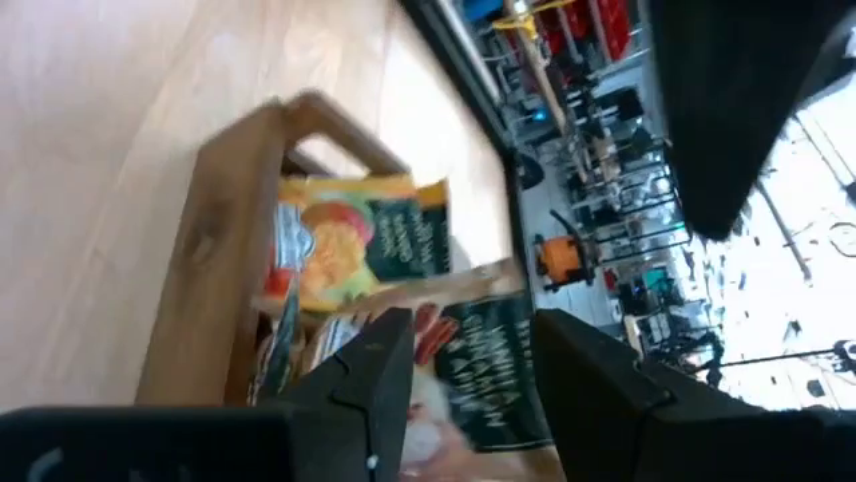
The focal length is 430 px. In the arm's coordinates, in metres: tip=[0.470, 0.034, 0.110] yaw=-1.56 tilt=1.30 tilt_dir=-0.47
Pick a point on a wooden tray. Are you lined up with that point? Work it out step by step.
Wooden tray: at (201, 359)
Where the gripper would land, going straight down: (295, 364)
Offset right in the picture ≈ -0.018 m
Offset up in the picture ≈ -0.001 m
Picture right, in the arm's axes = (cos(yaw), sin(yaw)) = (cos(-1.56), sin(-1.56)) = (0.011, -1.000)
Picture up, in the arm's axes = (-sin(yaw), cos(yaw)) = (1.000, 0.011)
Move = offset right · picture right + offset up · picture up = -0.018 · (0.011, -1.000) + (-0.001) · (1.000, 0.011) = (-0.001, 0.018) m
Target = tip + move = (0.470, 0.034) + (-0.001, 0.018) = (0.469, 0.052) m
Length of the move = √((-0.001)² + 0.018²) = 0.018 m
Lined up (within 0.02 m)? 0.018 < 0.02, so yes
